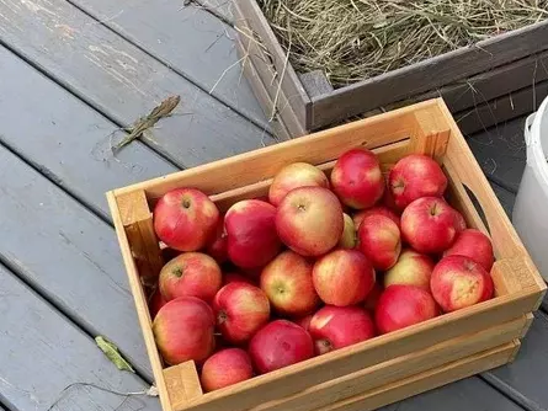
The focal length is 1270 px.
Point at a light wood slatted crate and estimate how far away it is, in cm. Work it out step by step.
Pixel: (355, 364)
Endpoints: (155, 375), (510, 224)
Apparent size = √((510 - 155)² + (375 - 224)²) = 386 px
Physical size ≈ 40.9 cm
Depth = focal length · physical size / apparent size = 1270 · 40.9 / 386 = 134.6 cm
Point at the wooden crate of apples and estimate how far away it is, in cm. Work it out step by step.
Pixel: (320, 281)
Endpoints: (147, 332), (509, 222)
Apparent size = √((509 - 147)² + (332 - 222)²) = 378 px
Physical size ≈ 40.0 cm
Depth = focal length · physical size / apparent size = 1270 · 40.0 / 378 = 134.4 cm
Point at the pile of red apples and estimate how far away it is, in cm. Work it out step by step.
Pixel: (310, 266)
Endpoints: (150, 305), (480, 231)
Apparent size = √((480 - 150)² + (305 - 231)²) = 338 px
Physical size ≈ 35.7 cm
Depth = focal length · physical size / apparent size = 1270 · 35.7 / 338 = 134.1 cm
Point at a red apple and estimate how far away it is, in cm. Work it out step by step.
Pixel: (185, 330)
Endpoints: (179, 363), (190, 298)
Apparent size = √((190 - 179)² + (363 - 298)²) = 66 px
Physical size ≈ 6.6 cm
Depth = focal length · physical size / apparent size = 1270 · 6.6 / 66 = 127.0 cm
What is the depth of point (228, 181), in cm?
140.0
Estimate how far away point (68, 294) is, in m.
1.521
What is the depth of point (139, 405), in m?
1.445
